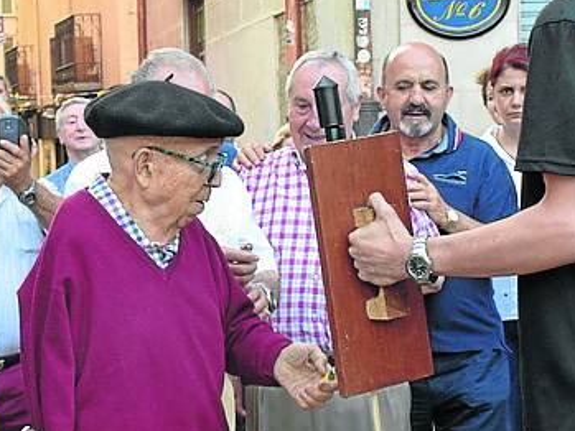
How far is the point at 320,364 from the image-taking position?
354cm

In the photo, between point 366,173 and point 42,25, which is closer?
point 366,173

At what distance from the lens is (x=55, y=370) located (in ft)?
11.2

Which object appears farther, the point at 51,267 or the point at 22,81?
the point at 22,81

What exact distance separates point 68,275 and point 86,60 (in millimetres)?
19917

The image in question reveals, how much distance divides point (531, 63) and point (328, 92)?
0.70 metres

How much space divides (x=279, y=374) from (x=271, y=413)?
1254mm

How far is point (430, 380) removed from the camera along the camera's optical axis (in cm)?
511

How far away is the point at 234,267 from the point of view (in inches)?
175

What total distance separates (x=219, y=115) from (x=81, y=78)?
19.8 meters

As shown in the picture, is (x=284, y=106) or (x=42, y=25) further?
(x=42, y=25)

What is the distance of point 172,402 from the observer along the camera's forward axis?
347cm

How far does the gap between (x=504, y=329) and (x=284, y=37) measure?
21.8 ft

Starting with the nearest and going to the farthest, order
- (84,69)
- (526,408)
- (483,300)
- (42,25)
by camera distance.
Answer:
(526,408) < (483,300) < (84,69) < (42,25)

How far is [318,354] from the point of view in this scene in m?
3.56

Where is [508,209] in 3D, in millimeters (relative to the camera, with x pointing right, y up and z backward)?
(820, 22, -5227)

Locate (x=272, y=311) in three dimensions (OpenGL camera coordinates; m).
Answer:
(-0.05, -0.32, -4.62)

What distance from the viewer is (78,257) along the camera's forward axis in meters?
3.48

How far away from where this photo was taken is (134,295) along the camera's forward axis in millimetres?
3468

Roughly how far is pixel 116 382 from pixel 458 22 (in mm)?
7575

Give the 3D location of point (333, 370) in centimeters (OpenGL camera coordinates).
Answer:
(12, -40, -358)

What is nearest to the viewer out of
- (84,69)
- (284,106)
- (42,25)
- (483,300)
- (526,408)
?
(526,408)

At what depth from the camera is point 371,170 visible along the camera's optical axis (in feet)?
11.0
